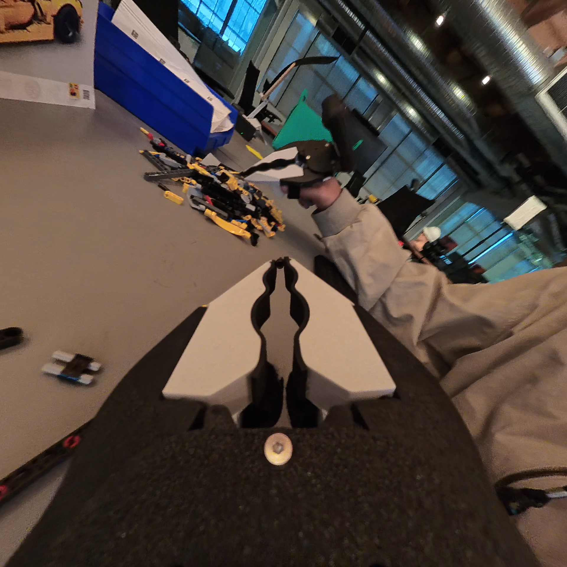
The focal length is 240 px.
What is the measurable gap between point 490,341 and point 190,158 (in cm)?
57.0

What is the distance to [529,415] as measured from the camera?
0.841 ft

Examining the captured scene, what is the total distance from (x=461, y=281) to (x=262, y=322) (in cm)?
514.2

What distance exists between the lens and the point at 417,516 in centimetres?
4.1

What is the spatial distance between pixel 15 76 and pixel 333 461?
1.477 feet

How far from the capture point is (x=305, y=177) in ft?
1.29

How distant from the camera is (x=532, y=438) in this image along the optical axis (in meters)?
0.24

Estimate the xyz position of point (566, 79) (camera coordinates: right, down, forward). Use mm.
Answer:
(2956, -2129, 2487)

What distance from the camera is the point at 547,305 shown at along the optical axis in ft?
1.04

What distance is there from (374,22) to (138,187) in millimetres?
5957

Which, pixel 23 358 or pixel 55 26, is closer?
pixel 23 358

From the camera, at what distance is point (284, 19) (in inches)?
195.82

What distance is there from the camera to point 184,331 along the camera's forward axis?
0.274 feet

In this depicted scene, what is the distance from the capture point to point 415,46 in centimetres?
384.7

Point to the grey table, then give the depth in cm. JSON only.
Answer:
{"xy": [92, 260], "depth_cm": 19.2}

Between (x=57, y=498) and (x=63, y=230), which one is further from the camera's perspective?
(x=63, y=230)

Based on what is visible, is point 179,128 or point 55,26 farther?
point 179,128

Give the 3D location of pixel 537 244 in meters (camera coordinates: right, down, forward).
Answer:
(5.191, -0.786, 4.853)
